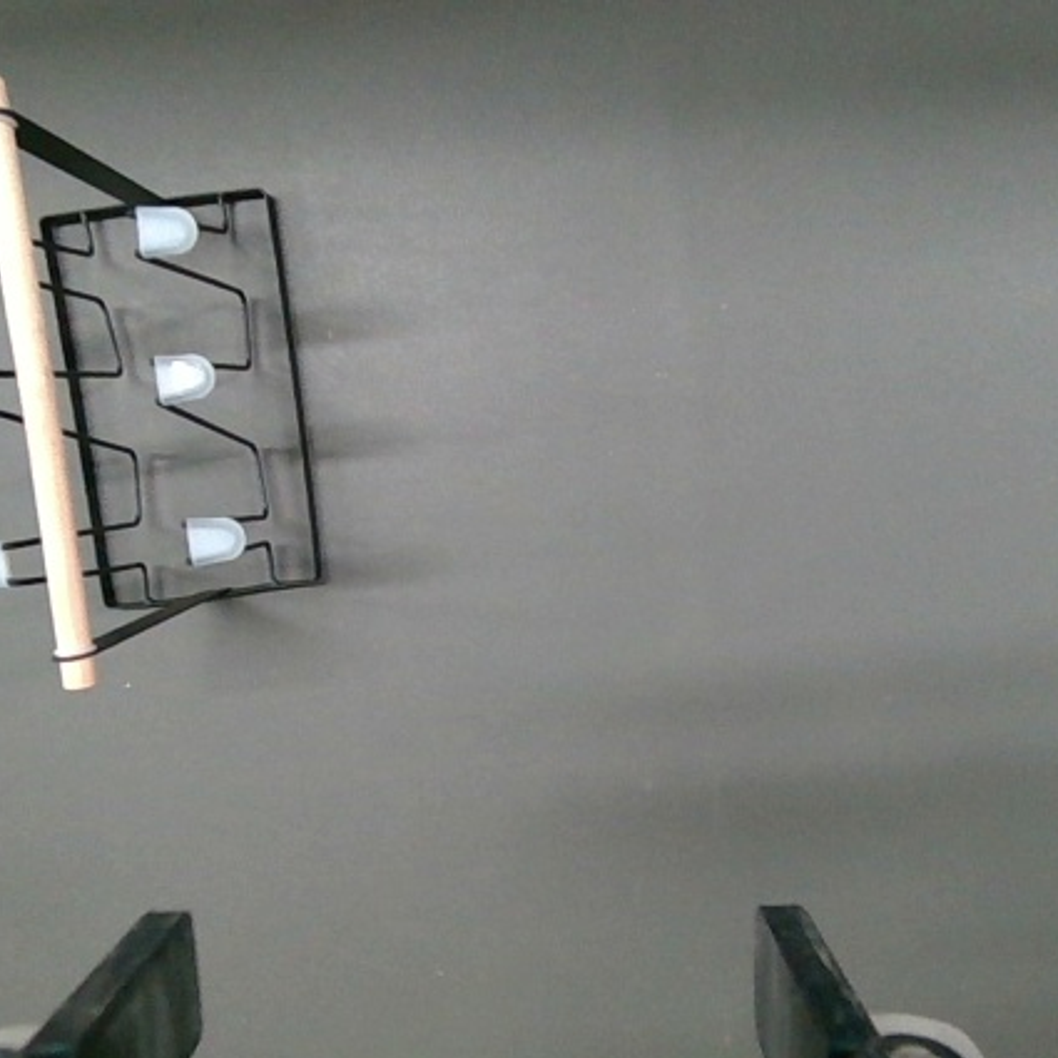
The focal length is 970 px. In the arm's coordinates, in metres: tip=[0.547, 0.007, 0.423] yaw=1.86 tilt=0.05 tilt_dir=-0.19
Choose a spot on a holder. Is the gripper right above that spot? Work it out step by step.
Holder: at (38, 414)
Where the gripper would land: (539, 618)
Error right in the picture ~ -0.202 m
Error up in the picture ~ 0.114 m
Picture right, in the arm's axes = (cos(yaw), sin(yaw)) = (cos(1.86), sin(1.86)) = (-0.285, 0.958)
Picture up, in the arm's axes = (-sin(yaw), cos(yaw)) = (-0.958, -0.285)
Move = error right * picture right + error up * picture up = -0.202 * (-0.285, 0.958) + 0.114 * (-0.958, -0.285) = (-0.052, -0.226) m
Goal = tip + move = (0.547, 0.007) + (-0.052, -0.226) = (0.495, -0.219) m
Distance to move = sqrt((-0.052)**2 + (-0.226)**2) = 0.232 m
Lined up (within 0.02 m)? 0.232 >= 0.02, so no
